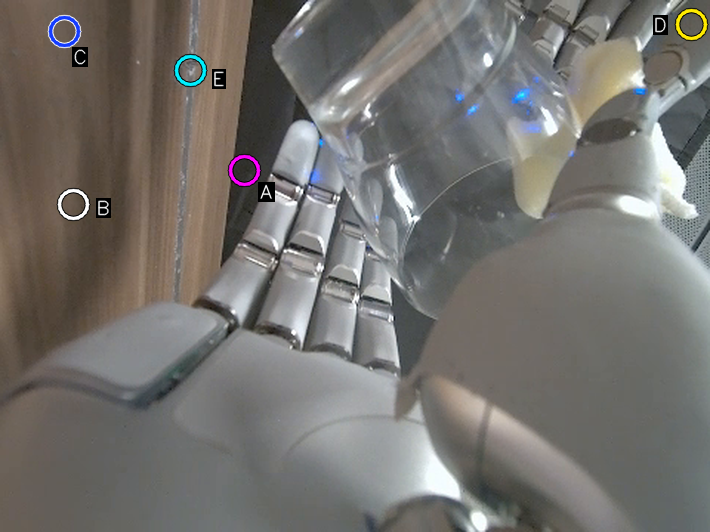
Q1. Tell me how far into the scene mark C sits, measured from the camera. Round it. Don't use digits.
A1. Twelve centimetres

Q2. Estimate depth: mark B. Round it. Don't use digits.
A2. Fourteen centimetres

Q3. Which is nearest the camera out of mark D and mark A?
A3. Mark D

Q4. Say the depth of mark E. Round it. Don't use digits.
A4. Twenty-five centimetres

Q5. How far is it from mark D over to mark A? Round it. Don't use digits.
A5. Forty-nine centimetres

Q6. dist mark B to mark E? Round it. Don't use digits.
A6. Sixteen centimetres

